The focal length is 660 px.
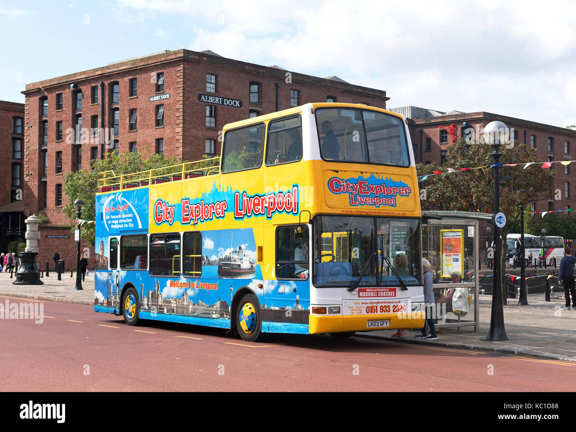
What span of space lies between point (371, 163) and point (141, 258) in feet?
25.0

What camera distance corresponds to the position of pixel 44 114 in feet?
223

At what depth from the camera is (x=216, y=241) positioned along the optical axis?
1466cm

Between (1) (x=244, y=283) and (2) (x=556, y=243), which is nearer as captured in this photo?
(1) (x=244, y=283)

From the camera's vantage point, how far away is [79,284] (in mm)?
33237

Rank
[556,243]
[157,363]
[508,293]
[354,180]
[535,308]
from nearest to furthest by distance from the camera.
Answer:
[157,363], [354,180], [535,308], [508,293], [556,243]

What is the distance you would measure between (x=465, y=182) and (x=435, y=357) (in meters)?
15.7

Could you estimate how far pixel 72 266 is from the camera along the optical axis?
57.5 m

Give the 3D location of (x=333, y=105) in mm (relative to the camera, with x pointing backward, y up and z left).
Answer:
(-12530, 2107, -863)

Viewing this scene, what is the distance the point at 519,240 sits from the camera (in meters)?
70.7

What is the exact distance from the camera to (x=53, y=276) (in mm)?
48154

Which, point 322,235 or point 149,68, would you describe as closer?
point 322,235

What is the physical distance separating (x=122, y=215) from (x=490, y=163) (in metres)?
14.8

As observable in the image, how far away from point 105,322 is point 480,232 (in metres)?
60.8

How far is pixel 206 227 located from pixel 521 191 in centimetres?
1567

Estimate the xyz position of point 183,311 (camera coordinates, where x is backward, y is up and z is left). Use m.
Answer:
(-15.70, -2.27, 2.48)

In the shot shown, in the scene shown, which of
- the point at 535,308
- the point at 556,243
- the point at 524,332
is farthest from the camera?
the point at 556,243

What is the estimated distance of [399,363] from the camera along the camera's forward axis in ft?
35.2

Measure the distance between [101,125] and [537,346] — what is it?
54.2 meters

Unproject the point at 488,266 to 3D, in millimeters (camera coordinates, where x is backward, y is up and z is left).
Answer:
(-57470, -4411, -17491)

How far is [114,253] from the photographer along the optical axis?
1870 centimetres

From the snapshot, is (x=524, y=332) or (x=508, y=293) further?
(x=508, y=293)

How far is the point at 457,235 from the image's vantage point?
51.7 feet
